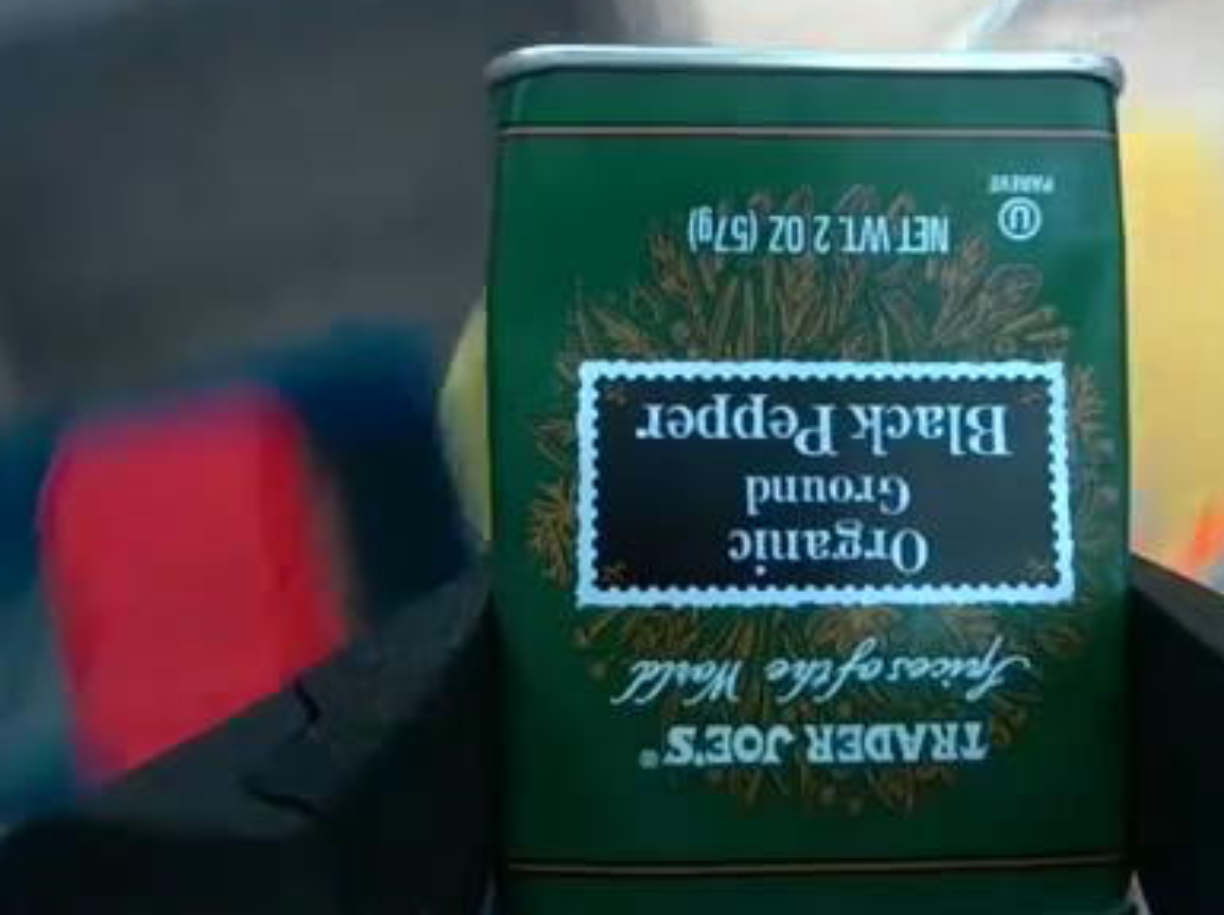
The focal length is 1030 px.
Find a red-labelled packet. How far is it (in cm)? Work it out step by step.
Pixel: (189, 522)
Opposite edges: (51, 610), (346, 543)
Size in pixels = √((346 - 51)² + (610 - 543)²) = 303 px
True size ≈ 5.8 cm
Distance from the camera = focal length · true size / size in pixels = 1030 · 5.8 / 303 = 19.7 cm
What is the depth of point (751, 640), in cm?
8.4
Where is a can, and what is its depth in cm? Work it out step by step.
Pixel: (809, 478)
Opposite edges: (495, 510), (1124, 506)
Size in pixels = √((1124 - 495)² + (510 - 506)²) = 629 px
True size ≈ 5.3 cm
Distance from the camera = focal length · true size / size in pixels = 1030 · 5.3 / 629 = 8.7 cm
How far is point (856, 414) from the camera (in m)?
0.09
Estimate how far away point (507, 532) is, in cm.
8.6
